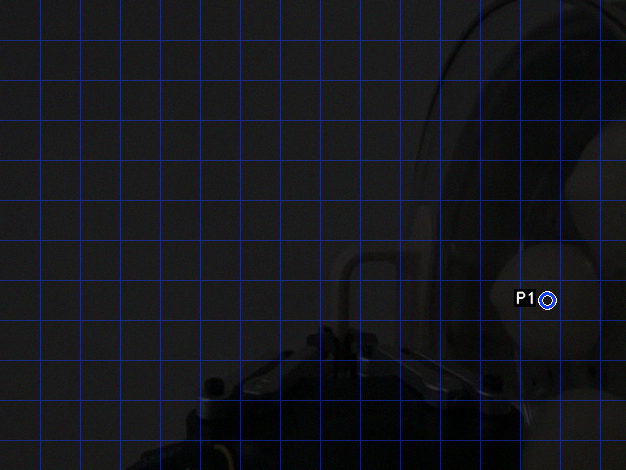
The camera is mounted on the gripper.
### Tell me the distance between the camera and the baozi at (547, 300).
25.0 cm

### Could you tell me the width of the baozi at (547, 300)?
6.2 cm

